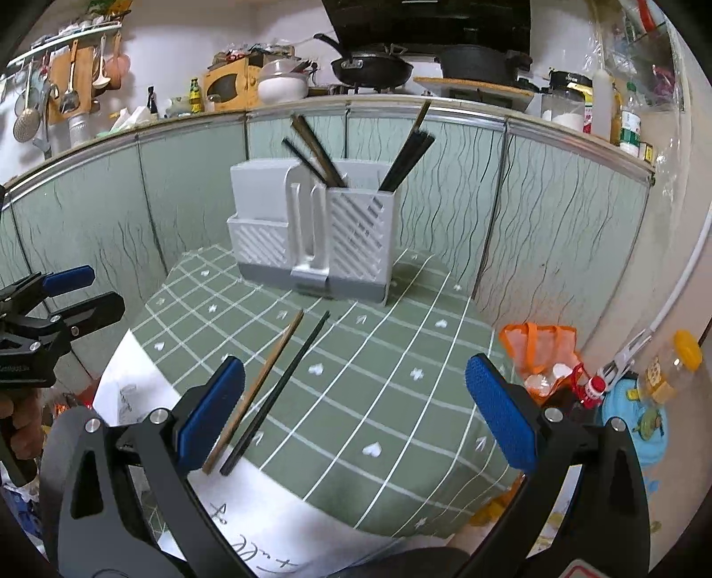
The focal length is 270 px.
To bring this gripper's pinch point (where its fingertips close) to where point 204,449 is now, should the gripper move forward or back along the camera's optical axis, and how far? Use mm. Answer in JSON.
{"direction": "back", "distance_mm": 62}

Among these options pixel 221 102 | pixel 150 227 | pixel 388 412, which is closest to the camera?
pixel 388 412

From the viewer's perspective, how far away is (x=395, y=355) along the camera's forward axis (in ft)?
1.015

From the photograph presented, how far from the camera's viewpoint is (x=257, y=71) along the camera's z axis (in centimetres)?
91.2

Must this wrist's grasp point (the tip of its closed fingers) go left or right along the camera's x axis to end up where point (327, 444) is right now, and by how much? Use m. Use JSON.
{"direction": "left", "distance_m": 0.024}

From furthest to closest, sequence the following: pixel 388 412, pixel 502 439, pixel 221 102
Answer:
1. pixel 221 102
2. pixel 388 412
3. pixel 502 439

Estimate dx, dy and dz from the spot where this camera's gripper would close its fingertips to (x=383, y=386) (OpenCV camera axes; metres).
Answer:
(0.030, 0.070, 0.143)

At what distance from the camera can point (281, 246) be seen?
36.9 centimetres

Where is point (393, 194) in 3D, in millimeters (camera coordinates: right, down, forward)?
(44, -100, 291)

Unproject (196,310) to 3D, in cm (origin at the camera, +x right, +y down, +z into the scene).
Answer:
(-23.4, 3.9, 36.1)

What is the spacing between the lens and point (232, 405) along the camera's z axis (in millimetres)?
93

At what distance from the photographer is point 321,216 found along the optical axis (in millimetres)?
332

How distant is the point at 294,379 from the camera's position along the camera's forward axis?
10.84 inches

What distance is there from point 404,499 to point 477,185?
0.682m

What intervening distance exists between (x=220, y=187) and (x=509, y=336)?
41.64 inches

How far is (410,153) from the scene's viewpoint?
0.244 meters

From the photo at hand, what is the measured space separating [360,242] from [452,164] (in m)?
0.464

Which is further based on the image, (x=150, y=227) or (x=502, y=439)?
(x=150, y=227)

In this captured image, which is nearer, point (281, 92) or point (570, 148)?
point (570, 148)

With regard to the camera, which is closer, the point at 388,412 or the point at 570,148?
the point at 388,412

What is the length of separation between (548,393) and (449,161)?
2.039 ft

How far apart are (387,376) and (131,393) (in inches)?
12.15

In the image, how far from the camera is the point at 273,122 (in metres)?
0.816

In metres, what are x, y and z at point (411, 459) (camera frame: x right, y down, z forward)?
(0.051, 0.156, 0.203)

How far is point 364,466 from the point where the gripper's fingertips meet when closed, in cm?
14.0

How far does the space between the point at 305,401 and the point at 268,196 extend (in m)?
0.264

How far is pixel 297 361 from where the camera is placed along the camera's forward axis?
0.296 meters
